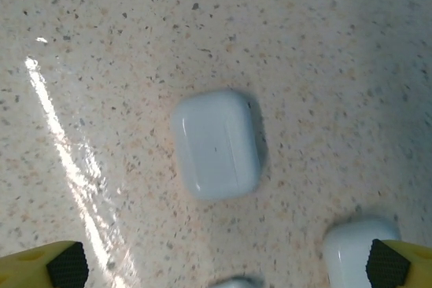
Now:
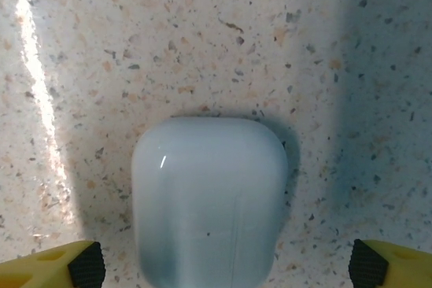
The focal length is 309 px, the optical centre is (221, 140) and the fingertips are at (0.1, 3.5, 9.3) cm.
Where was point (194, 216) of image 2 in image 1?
[205, 141]
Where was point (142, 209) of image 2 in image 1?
[179, 154]
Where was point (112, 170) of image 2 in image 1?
[160, 141]
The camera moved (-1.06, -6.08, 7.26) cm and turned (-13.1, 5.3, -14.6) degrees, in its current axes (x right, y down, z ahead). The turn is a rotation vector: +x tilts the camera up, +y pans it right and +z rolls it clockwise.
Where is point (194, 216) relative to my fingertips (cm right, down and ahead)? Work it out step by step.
Match in image 1: (205, 141)
Lens distortion: small
Without the rotation = (205, 141) rotated by (13.1, -5.3, 14.6) degrees = (185, 62)
Shift in y = 62 - 216 = -154 px
Pixels from centre = 62 - 140 = -78 px
Depth = (focal length · move down - pixels from centre · move ahead) / shift = (309 · (-6.08) - (-78) · 7.26) / (-154) = (-1878.72 - (-566.28)) / (-154) = -1312.44 / (-154) = 8.5 cm
Right of the camera = (x - centre x) · depth / focal length = (194 - 221) · 8.5 / 309 = -0.7 cm
Down from the camera = (y - centre y) · depth / focal length = (216 - 140) · 8.5 / 309 = 2.1 cm
Offset = (right, down, depth) - fingertips = (-0.7, 2.1, 8.5) - (0.1, 3.5, 9.3) = (-0.8, -1.4, -0.8) cm
Between the fingers? maybe
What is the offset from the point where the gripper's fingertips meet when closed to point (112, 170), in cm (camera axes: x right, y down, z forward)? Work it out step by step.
Match in image 1: (160, 141)
Lens distortion: small
Without the rotation = (160, 141) rotated by (13.1, -5.3, 14.6) degrees = (139, 49)
Shift in y = 49 - 170 = -121 px
Pixels from centre = 49 - 140 = -91 px
Depth = (focal length · move down - pixels from centre · move ahead) / shift = (309 · (-6.08) - (-91) · 7.26) / (-121) = (-1878.72 - (-660.66)) / (-121) = -1218.06 / (-121) = 10.1 cm
Right of the camera = (x - centre x) · depth / focal length = (112 - 221) · 10.1 / 309 = -3.6 cm
Down from the camera = (y - centre y) · depth / focal length = (170 - 140) · 10.1 / 309 = 1.0 cm
Offset = (right, down, depth) - fingertips = (-3.6, 1.0, 10.1) - (0.1, 3.5, 9.3) = (-3.7, -2.5, 0.8) cm
Between the fingers? no
